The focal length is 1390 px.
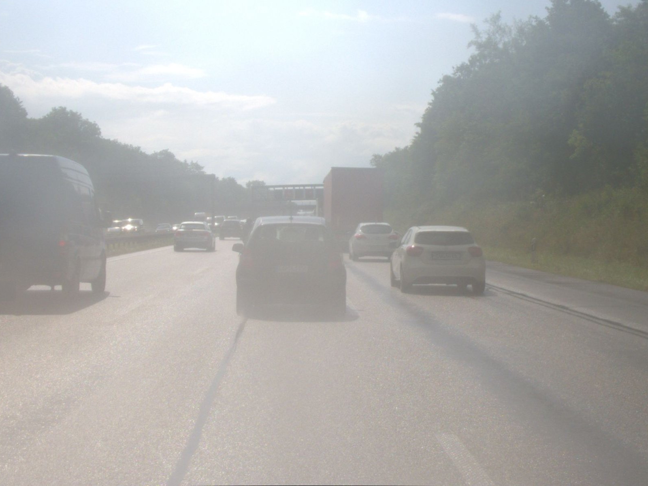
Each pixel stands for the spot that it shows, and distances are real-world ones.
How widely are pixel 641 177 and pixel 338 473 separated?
203ft

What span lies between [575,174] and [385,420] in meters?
70.3

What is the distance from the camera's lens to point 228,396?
1176 centimetres

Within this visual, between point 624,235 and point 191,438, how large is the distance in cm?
4285

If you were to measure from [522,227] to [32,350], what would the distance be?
2429 inches

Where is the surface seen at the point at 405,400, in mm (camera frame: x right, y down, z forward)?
(680, 1312, 11631)

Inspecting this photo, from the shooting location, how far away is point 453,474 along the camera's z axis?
8.18m

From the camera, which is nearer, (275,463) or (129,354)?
(275,463)

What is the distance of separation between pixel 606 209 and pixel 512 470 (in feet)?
180

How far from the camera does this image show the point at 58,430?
32.6 ft

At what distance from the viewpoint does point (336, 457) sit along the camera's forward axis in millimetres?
8679

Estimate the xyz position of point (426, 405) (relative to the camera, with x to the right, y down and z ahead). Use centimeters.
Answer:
(84, 132, 1141)

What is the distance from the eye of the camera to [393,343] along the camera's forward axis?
1691 centimetres

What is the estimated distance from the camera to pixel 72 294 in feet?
79.4

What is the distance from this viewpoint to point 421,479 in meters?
8.08

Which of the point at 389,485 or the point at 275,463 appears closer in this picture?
the point at 389,485

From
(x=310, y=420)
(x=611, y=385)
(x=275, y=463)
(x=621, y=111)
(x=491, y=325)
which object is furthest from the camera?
(x=621, y=111)

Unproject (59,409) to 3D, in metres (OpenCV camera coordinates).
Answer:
(-2.07, 1.29, 10.81)

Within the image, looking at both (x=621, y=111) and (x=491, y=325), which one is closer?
(x=491, y=325)

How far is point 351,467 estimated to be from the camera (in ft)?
28.8

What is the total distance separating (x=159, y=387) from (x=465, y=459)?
4.19 metres

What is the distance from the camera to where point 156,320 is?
20145mm

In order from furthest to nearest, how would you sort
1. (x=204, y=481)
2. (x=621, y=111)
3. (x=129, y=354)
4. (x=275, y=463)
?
(x=621, y=111)
(x=129, y=354)
(x=275, y=463)
(x=204, y=481)
